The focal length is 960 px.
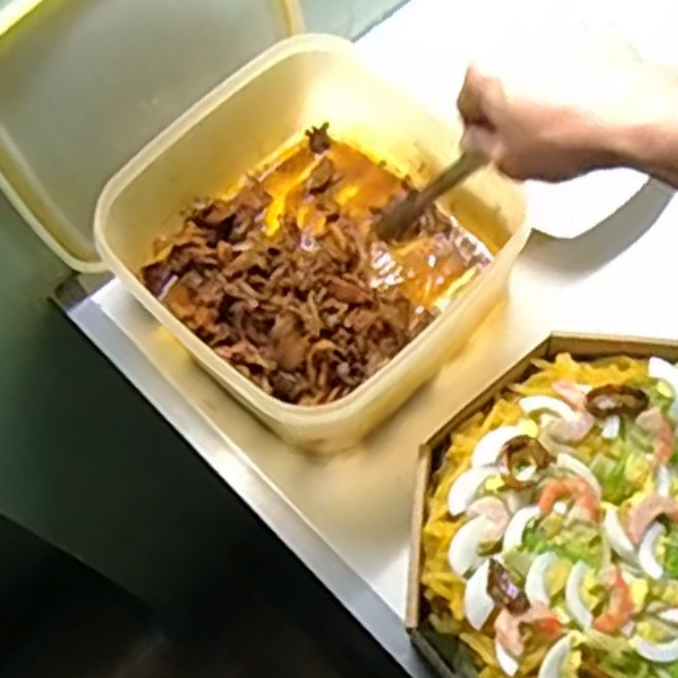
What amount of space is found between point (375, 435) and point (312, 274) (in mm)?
112

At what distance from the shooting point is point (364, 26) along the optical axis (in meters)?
0.717

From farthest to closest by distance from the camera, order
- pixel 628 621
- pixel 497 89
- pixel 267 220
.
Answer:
pixel 267 220 > pixel 628 621 > pixel 497 89

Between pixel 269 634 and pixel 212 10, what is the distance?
2.883 feet

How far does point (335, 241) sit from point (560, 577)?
0.263 metres

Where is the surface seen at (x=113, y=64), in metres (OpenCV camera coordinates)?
(-0.129, -0.157, 0.563)

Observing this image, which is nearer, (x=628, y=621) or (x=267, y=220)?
(x=628, y=621)

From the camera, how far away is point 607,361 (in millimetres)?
584

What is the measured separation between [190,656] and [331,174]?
804 millimetres

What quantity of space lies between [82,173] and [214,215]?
9.2 cm

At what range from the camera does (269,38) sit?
24.77 inches

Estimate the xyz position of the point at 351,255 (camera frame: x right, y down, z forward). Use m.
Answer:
(0.009, -0.055, 0.636)

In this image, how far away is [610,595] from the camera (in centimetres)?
50.4

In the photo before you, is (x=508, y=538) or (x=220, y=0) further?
(x=220, y=0)

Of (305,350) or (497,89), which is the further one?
(305,350)

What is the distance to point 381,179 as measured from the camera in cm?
68.1

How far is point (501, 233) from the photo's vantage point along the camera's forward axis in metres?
0.637

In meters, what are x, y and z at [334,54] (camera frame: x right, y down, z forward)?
(-0.003, -0.183, 0.625)

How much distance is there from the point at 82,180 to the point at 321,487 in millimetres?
240

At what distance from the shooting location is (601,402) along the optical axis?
55.3 centimetres

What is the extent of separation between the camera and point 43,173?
0.579 meters

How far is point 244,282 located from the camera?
0.624m

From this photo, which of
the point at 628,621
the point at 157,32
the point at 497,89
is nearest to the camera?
the point at 497,89
